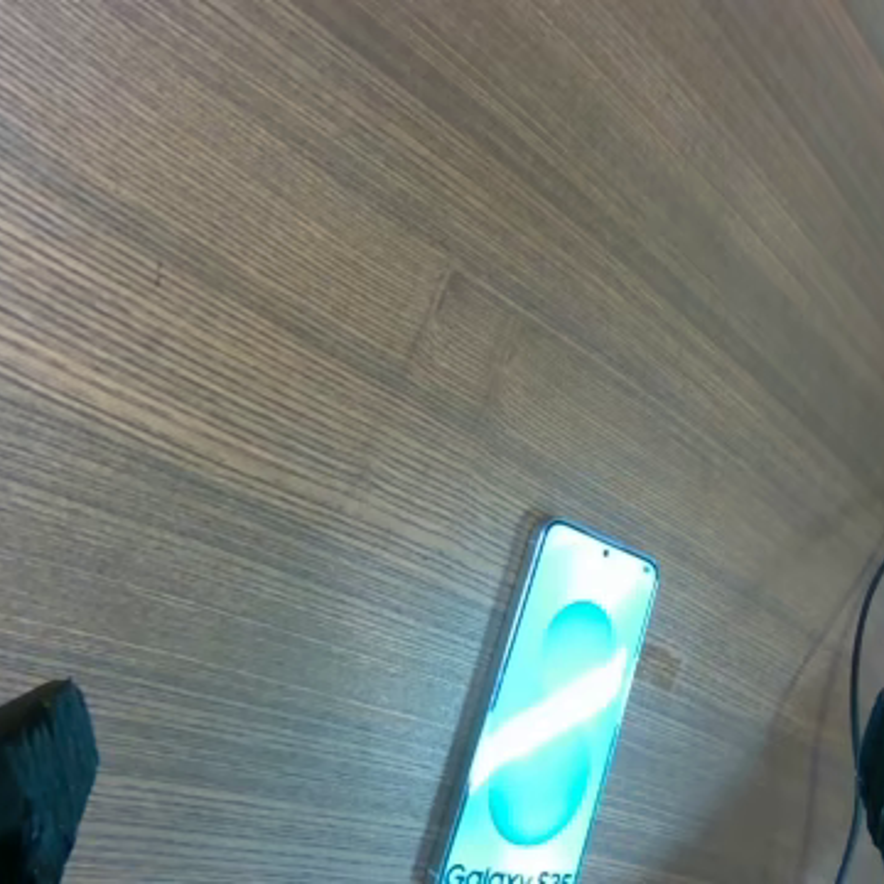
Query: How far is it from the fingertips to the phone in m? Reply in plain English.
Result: It measures 0.227 m.
